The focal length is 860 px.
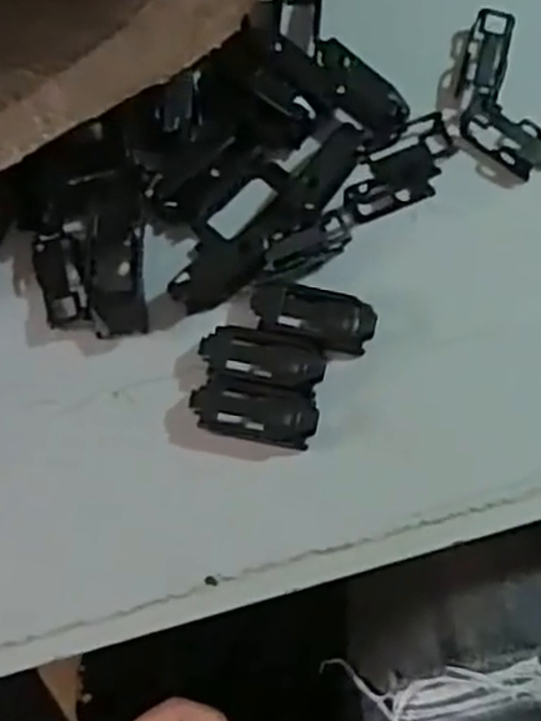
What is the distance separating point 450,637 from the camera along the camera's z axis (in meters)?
0.424

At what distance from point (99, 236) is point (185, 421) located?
8.4 cm

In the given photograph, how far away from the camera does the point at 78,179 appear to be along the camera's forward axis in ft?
1.177

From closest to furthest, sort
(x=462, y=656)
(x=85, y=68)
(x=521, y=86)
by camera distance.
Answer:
(x=85, y=68)
(x=521, y=86)
(x=462, y=656)

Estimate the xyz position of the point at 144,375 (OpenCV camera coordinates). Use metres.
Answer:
(-0.052, 0.006, 0.359)

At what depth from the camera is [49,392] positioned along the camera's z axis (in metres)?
0.359

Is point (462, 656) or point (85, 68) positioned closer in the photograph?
point (85, 68)

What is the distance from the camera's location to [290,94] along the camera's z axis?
361 mm

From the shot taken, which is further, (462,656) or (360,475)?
(462,656)

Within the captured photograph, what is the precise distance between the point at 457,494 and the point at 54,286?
0.613 feet

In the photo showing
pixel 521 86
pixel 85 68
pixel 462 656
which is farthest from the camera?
pixel 462 656

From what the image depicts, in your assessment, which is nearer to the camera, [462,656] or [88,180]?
[88,180]

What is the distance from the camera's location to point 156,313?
363 mm

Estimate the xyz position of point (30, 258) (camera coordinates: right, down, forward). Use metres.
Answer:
(-0.100, -0.043, 0.364)

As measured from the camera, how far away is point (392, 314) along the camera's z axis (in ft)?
1.172

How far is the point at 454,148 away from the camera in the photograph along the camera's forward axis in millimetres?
377

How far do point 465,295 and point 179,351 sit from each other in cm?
12.2

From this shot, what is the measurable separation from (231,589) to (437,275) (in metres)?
0.154

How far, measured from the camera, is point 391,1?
395mm

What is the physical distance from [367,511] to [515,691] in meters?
0.147

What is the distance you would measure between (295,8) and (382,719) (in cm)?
35.2

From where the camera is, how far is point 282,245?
352mm

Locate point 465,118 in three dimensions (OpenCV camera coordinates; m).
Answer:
(0.085, -0.105, 0.372)
